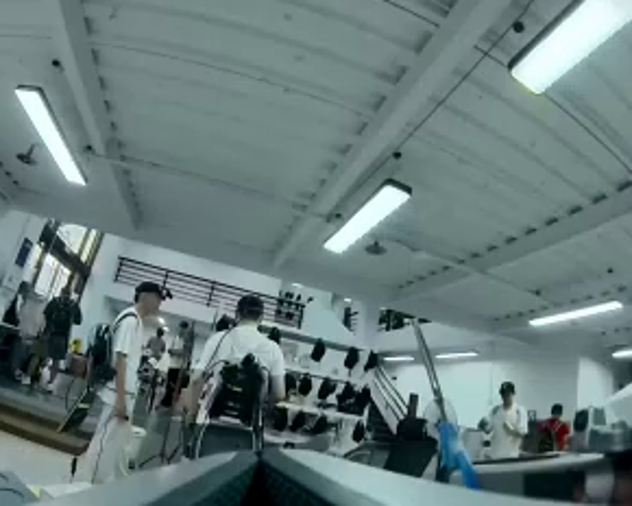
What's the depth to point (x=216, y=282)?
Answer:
481 centimeters.
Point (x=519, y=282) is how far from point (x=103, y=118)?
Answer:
465 centimeters.
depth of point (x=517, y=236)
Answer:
303 centimeters.
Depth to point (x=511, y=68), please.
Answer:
127 centimeters.
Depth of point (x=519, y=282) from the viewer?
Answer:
387 centimeters.
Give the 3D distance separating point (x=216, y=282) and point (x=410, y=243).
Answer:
286 centimeters.
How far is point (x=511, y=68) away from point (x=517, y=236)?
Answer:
215 centimeters.
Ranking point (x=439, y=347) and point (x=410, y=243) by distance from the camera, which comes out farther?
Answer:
Point (x=439, y=347).
